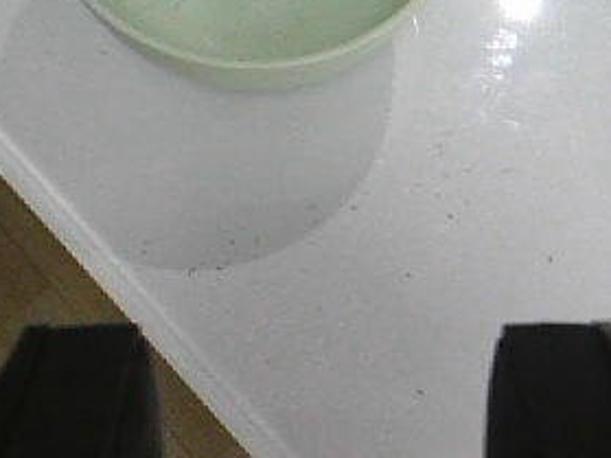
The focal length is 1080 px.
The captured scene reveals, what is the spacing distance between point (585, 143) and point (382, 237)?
0.080m

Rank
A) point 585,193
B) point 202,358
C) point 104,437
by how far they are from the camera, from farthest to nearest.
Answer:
point 585,193 → point 202,358 → point 104,437

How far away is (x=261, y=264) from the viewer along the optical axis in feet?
1.163

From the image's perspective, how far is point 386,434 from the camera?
1.115ft

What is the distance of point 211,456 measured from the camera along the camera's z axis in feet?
3.491

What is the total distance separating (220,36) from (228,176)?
0.051m

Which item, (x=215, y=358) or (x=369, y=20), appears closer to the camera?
(x=215, y=358)

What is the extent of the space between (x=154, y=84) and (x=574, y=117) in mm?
148

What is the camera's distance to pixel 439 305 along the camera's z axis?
1.158 ft

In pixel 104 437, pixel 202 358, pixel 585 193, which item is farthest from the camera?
pixel 585 193

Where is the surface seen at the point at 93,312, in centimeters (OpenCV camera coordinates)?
(-21.8, 8.5, 112.3)

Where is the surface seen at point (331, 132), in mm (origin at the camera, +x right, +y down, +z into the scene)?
(9, -33, 370)

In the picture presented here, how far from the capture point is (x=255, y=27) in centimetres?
37.7

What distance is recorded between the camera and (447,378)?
0.346 meters

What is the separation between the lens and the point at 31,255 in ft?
3.728

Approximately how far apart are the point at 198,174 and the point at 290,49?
0.055m

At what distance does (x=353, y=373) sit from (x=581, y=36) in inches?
5.86

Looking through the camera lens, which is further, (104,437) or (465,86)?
(465,86)

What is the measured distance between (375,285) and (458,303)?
0.027 meters

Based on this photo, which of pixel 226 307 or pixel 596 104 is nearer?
pixel 226 307

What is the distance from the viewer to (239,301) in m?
0.350

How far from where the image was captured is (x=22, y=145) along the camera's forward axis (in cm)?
36.4

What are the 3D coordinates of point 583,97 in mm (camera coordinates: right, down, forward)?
(98, -46, 379)
